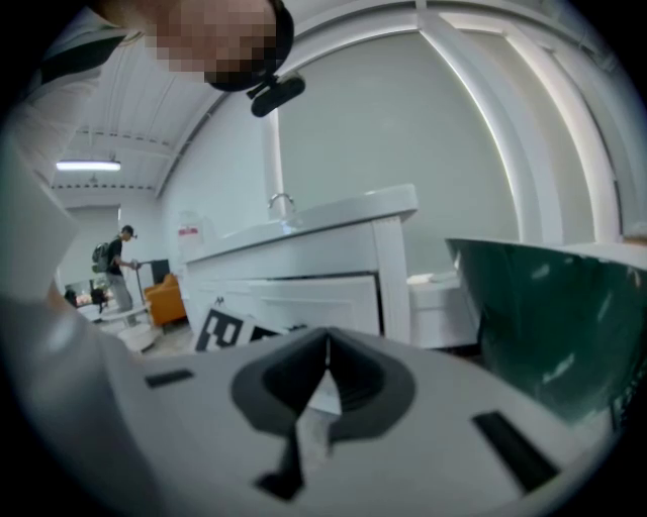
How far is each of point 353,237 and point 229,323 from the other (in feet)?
0.783

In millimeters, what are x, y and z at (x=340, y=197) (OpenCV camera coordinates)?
(75, -366, 924)

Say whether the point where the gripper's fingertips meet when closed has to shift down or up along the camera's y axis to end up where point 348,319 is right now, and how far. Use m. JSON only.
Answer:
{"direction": "down", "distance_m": 0.062}

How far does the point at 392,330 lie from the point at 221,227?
4.911 ft

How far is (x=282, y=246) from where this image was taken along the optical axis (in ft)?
1.165

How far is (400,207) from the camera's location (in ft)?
0.805

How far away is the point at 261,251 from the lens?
1.261 feet

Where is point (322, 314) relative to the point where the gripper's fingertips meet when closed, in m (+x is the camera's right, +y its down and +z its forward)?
(-0.003, 0.059, 0.169)

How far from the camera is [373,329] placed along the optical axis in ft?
0.805

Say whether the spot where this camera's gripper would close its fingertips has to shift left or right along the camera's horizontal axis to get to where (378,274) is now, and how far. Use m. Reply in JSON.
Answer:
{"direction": "right", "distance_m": 0.102}

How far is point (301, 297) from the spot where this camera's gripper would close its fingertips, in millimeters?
184

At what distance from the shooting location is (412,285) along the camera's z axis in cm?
72.1

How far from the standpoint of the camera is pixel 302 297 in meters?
0.282

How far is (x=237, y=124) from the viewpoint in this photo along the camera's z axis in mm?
1033

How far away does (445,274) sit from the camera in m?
0.719

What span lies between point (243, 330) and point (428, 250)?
0.910 m

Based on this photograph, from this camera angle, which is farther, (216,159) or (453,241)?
(216,159)

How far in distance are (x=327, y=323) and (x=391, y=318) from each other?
0.418 ft

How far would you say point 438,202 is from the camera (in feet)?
2.330

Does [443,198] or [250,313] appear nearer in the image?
[250,313]

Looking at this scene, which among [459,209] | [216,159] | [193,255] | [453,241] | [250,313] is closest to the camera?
[453,241]

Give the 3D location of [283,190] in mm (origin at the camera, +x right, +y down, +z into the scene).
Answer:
(-342, -498, 1090)

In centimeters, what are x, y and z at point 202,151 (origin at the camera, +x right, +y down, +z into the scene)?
(-154.5, -127.4, 133.8)

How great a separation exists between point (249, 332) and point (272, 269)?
0.844ft

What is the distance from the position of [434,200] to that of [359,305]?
0.811 m

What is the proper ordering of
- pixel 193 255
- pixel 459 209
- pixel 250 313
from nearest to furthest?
1. pixel 250 313
2. pixel 193 255
3. pixel 459 209

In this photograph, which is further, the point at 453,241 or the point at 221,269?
the point at 221,269
